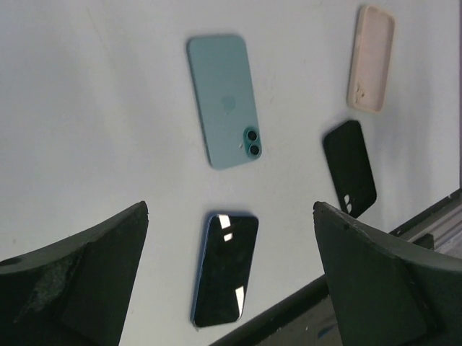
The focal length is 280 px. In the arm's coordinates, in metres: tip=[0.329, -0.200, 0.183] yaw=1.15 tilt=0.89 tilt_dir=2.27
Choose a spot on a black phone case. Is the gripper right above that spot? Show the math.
Black phone case: pixel (343, 143)
Spot straight below the gripper: (155, 177)
Gap right in the picture ≈ 0.282 m
Gap up in the picture ≈ 0.036 m
Picture right, in the arm's axes = (cos(yaw), sin(yaw)) = (cos(1.15), sin(1.15)) = (0.408, 0.913)
Picture up, in the arm's axes = (-sin(yaw), cos(yaw)) = (-0.913, 0.408)
Move = gap right · picture right + gap up · picture up = 0.282 · (0.408, 0.913) + 0.036 · (-0.913, 0.408) = (0.082, 0.272) m
Goal = tip + move = (0.329, -0.200) + (0.082, 0.272) = (0.411, 0.072) m
Length of the move = √(0.082² + 0.272²) = 0.284 m
Lined up (within 0.02 m)? 0.284 ≥ 0.02, so no
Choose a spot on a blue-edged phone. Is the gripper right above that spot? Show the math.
Blue-edged phone: pixel (227, 255)
Spot straight below the gripper: (155, 177)
Gap right in the picture ≈ 0.083 m
Gap up in the picture ≈ -0.101 m
Picture right, in the arm's axes = (cos(yaw), sin(yaw)) = (cos(1.15), sin(1.15)) = (0.408, 0.913)
Picture up, in the arm's axes = (-sin(yaw), cos(yaw)) = (-0.913, 0.408)
Move = gap right · picture right + gap up · picture up = 0.083 · (0.408, 0.913) + (-0.101) · (-0.913, 0.408) = (0.126, 0.035) m
Goal = tip + move = (0.329, -0.200) + (0.126, 0.035) = (0.455, -0.165) m
Length of the move = √(0.126² + 0.035²) = 0.131 m
Lined up (within 0.02 m)? 0.131 ≥ 0.02, so no
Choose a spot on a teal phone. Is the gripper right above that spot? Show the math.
Teal phone: pixel (219, 60)
Spot straight below the gripper: (155, 177)
Gap right in the picture ≈ 0.073 m
Gap up in the picture ≈ 0.129 m
Picture right, in the arm's axes = (cos(yaw), sin(yaw)) = (cos(1.15), sin(1.15)) = (0.408, 0.913)
Picture up, in the arm's axes = (-sin(yaw), cos(yaw)) = (-0.913, 0.408)
Move = gap right · picture right + gap up · picture up = 0.073 · (0.408, 0.913) + 0.129 · (-0.913, 0.408) = (-0.088, 0.119) m
Goal = tip + move = (0.329, -0.200) + (-0.088, 0.119) = (0.241, -0.081) m
Length of the move = √((-0.088)² + 0.119²) = 0.148 m
Lined up (within 0.02 m)? 0.148 ≥ 0.02, so no
